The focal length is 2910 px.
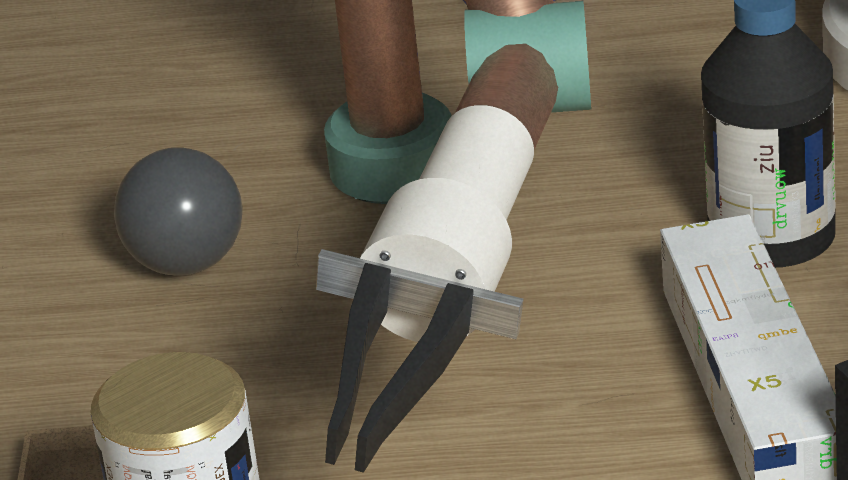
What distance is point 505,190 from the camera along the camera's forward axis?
51.41 inches

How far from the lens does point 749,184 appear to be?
1.458 m

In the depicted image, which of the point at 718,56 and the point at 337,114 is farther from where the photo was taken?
the point at 337,114

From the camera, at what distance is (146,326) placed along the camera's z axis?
149.2cm

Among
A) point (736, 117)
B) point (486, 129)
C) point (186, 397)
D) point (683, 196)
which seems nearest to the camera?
point (186, 397)

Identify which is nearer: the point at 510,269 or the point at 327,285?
the point at 327,285

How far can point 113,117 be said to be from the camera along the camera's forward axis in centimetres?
166.8

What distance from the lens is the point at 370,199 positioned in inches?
61.50

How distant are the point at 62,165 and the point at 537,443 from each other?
383 millimetres

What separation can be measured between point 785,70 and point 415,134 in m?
0.223

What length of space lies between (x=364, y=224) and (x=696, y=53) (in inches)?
9.50

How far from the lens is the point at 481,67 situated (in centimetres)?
137.4

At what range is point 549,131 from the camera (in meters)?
1.612

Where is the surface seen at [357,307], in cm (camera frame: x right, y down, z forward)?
(-2.8, 2.9, 123.4)

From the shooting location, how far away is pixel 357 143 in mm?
1553

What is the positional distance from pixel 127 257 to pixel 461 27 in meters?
0.282

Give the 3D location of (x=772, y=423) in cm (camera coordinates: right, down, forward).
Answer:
(15.7, 8.3, 131.3)
